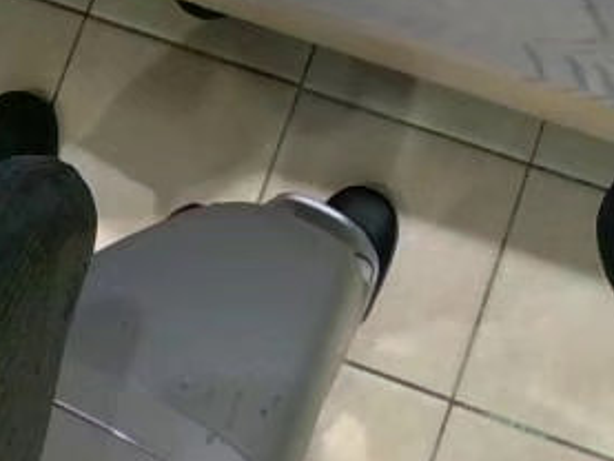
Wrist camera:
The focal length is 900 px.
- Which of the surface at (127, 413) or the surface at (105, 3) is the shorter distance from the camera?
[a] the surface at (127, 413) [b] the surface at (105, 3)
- a
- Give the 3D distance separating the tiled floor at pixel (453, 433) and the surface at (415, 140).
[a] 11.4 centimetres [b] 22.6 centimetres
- b
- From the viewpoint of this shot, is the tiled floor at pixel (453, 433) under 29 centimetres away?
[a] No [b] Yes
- a
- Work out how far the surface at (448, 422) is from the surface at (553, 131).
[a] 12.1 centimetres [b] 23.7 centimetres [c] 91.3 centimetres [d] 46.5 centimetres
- b
